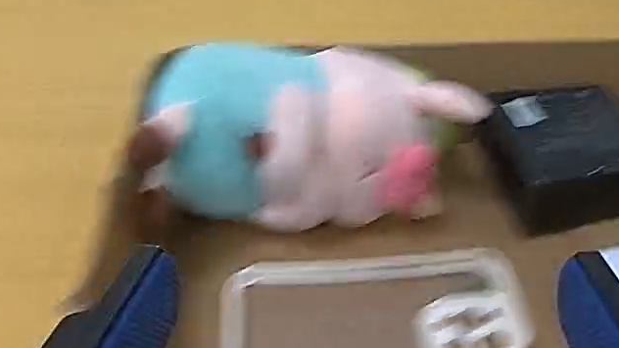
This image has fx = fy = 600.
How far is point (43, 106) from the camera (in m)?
0.444
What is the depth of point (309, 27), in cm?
58.5
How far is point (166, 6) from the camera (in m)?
0.612
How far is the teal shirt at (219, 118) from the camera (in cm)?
32.4
